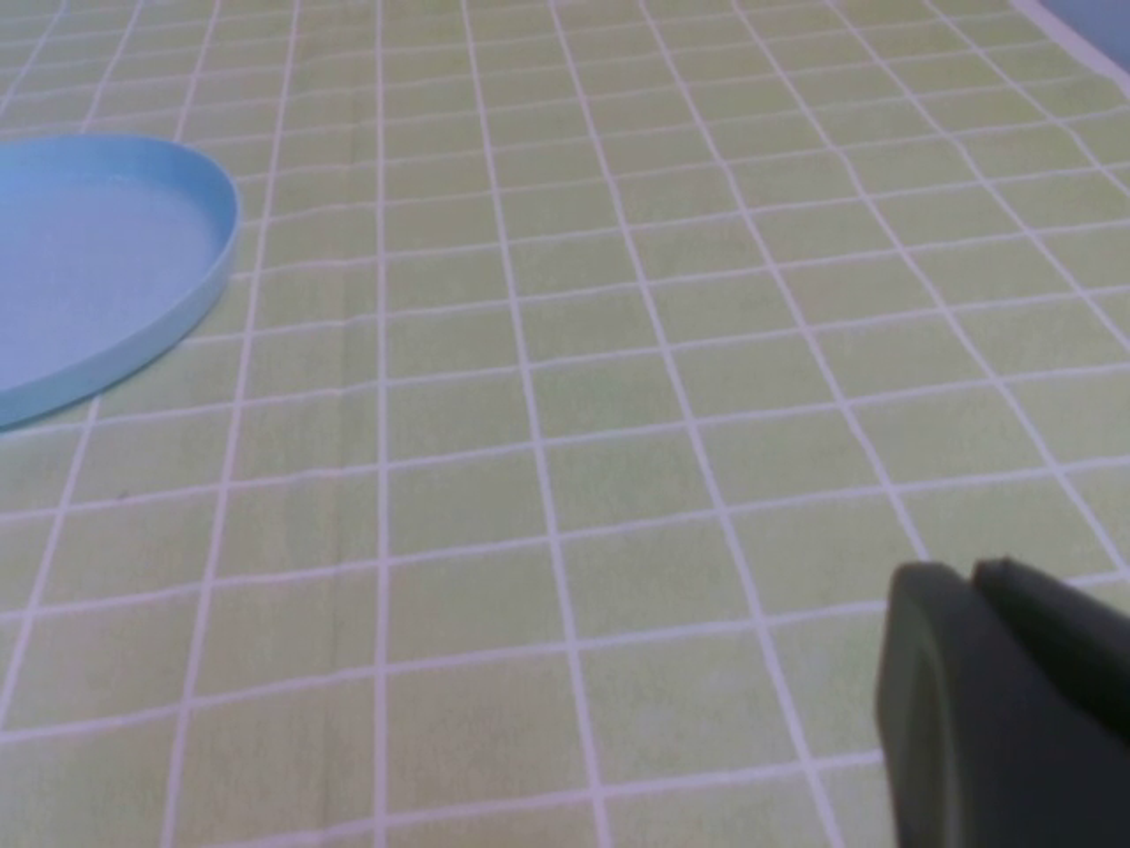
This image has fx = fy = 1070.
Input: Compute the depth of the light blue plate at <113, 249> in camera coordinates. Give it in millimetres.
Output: 443
